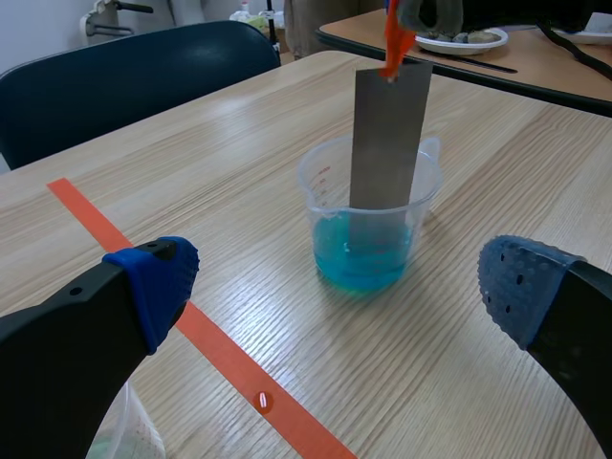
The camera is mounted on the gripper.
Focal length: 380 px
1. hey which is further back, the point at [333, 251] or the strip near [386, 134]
I'd go with the point at [333, 251].
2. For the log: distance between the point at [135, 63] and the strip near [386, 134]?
About 48 centimetres apart.
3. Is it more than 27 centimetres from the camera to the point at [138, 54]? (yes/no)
yes
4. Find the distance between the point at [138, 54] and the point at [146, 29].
Roughly 168 centimetres in a straight line.
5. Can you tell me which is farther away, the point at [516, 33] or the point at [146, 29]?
The point at [146, 29], by depth.
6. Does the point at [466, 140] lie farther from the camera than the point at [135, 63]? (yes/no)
no
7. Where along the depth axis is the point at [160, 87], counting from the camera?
That's 56 centimetres.
